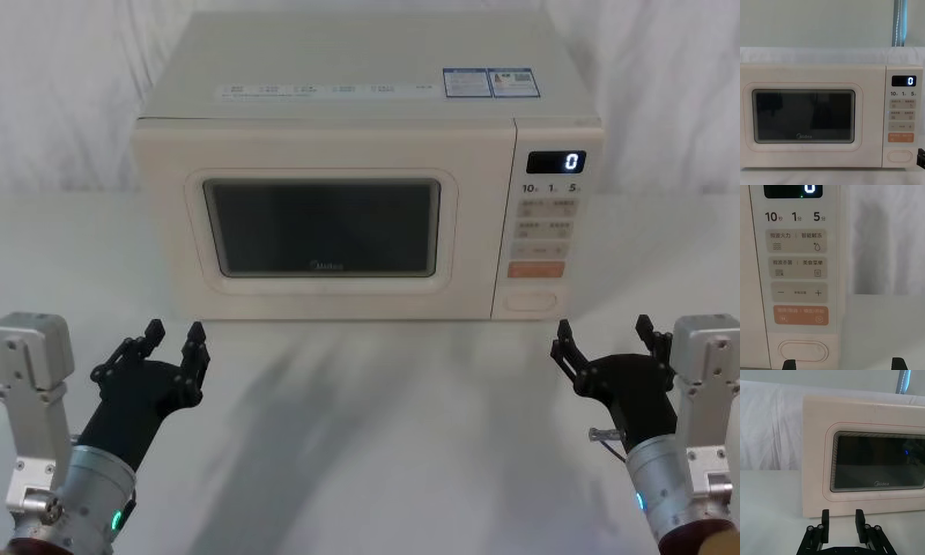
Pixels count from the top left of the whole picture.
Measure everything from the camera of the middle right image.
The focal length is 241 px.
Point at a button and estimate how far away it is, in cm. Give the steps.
Pixel: (804, 351)
Edges: (778, 350), (828, 352)
Size in pixels = √((828 - 778)² + (352 - 350)²) = 50 px
Physical size ≈ 5.7 cm
Distance = focal length × physical size / size in pixels = 241 × 5.7 / 50 = 27.5 cm
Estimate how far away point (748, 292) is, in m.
0.253
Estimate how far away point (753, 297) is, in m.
0.255
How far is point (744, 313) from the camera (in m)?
0.263
